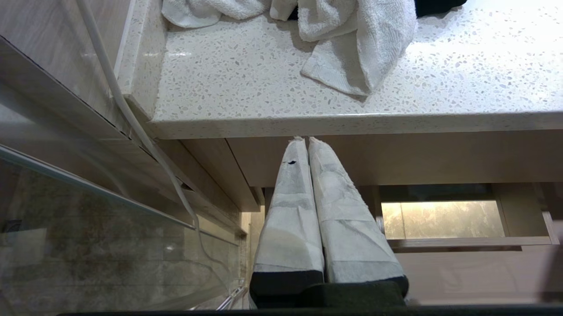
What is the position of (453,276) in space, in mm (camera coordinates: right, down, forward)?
(440, 281, 693)

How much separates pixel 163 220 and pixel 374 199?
1.541 feet

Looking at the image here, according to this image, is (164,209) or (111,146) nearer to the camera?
(111,146)

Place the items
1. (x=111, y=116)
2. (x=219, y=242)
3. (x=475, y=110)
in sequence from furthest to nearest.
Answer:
(x=219, y=242) → (x=475, y=110) → (x=111, y=116)

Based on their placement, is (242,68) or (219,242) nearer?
(242,68)

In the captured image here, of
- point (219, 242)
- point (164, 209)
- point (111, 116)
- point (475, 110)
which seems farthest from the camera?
point (219, 242)

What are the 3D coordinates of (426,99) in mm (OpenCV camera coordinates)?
(130, -57, 242)

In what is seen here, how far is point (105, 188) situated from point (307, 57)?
0.217 m

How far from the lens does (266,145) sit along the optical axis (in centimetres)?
35.9

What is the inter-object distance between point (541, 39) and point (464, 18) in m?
0.072

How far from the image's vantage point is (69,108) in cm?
17.9

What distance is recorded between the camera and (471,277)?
2.267 ft

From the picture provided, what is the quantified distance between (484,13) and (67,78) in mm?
364

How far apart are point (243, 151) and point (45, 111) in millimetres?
224

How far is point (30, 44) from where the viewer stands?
0.459ft

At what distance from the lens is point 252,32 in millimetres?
271

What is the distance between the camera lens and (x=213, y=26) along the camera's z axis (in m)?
0.274

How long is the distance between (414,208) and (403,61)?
0.627m

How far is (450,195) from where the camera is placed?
0.786 m

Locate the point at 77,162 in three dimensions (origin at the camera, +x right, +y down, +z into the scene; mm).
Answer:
(-151, -2, 211)

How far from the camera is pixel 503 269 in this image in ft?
2.280

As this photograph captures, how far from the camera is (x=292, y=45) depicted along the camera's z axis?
0.264 m

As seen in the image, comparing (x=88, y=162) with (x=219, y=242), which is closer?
(x=88, y=162)
